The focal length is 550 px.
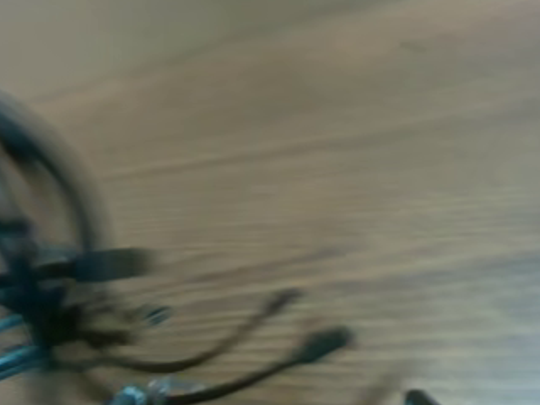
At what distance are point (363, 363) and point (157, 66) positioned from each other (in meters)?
0.451

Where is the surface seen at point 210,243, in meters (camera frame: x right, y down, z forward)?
(-0.044, 0.031, 0.411)

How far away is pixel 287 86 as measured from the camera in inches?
18.66

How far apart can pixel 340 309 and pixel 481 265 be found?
3.28 inches

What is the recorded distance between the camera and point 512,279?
0.901 feet

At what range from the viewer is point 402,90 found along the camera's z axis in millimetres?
397

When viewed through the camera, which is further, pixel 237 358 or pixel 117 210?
pixel 117 210

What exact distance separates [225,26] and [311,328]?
0.357 meters

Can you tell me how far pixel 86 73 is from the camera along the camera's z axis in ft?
2.268

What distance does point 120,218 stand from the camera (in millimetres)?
491

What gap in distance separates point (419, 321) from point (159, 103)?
385 mm

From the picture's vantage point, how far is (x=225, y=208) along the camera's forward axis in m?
0.425

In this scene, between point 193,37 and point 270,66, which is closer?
point 270,66

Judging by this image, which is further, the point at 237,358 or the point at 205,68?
the point at 205,68

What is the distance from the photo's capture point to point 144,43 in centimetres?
61.9

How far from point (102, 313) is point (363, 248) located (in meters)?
0.219

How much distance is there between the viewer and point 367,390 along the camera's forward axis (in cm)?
28.2

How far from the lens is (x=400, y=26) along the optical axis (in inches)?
17.34

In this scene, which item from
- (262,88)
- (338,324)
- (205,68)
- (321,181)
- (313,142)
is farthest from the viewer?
(205,68)

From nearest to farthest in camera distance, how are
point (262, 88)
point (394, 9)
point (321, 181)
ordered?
point (321, 181) → point (394, 9) → point (262, 88)

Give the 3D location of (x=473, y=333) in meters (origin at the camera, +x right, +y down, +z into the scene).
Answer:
(0.102, 0.066, 0.269)

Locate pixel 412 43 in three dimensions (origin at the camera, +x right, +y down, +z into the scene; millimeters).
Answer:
(110, -123, 420)
